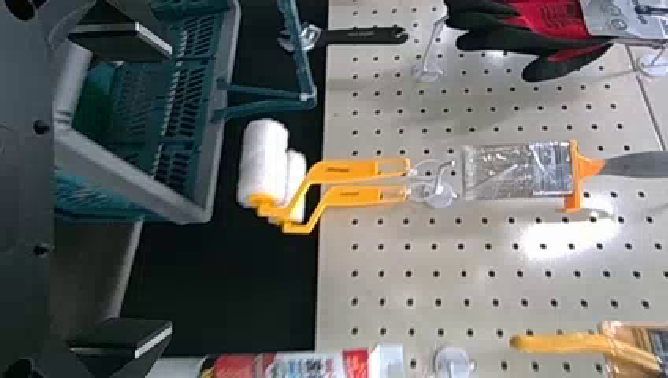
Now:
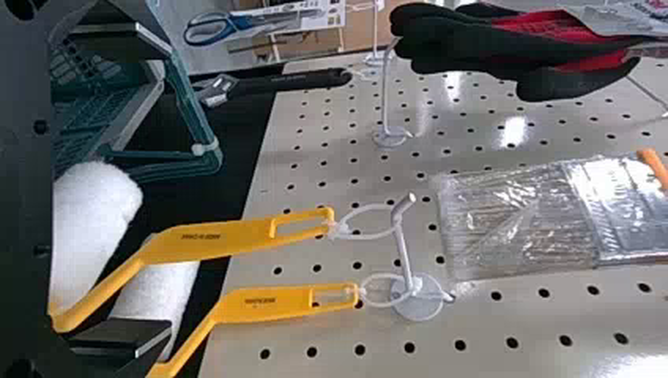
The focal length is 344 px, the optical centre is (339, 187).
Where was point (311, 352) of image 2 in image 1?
[379, 221]
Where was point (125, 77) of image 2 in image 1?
[208, 4]
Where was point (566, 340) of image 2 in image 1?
[511, 220]
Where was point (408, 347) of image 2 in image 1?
[431, 220]
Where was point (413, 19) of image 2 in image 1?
[463, 13]
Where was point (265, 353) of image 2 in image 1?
[354, 221]
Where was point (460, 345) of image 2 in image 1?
[458, 221]
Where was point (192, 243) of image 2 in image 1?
[334, 173]
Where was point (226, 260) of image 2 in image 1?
hidden
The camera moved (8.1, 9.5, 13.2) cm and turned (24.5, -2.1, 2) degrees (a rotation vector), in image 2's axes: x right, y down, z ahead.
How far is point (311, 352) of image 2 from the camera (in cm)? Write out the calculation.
Same point in image 1: (379, 221)
Lens distortion: small
Without the rotation = (379, 221) rotated by (-24.5, 2.1, -2) degrees = (403, 385)
Shift in x = 403 - 311 = 92 px
Pixels from centre = 403 - 339 = 64 px
Depth = (focal length * move right - pixels from centre * move ahead) / shift = (344 * 8.1 - 64 * 13.2) / 92 = (2786.4 - 844.8) / 92 = 1941.6 / 92 = 21.1 cm
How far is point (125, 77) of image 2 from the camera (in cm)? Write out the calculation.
Same point in image 1: (208, 4)
Lens distortion: small
Without the rotation = (208, 4) rotated by (-24.5, 2.1, -2) degrees = (233, 171)
Shift in x = 233 - 125 = 108 px
Pixels from centre = 233 - 339 = -106 px
Depth = (focal length * move right - pixels from centre * move ahead) / shift = (344 * 8.1 - (-106) * 13.2) / 108 = (2786.4 - (-1399.2)) / 108 = 4185.6 / 108 = 38.8 cm
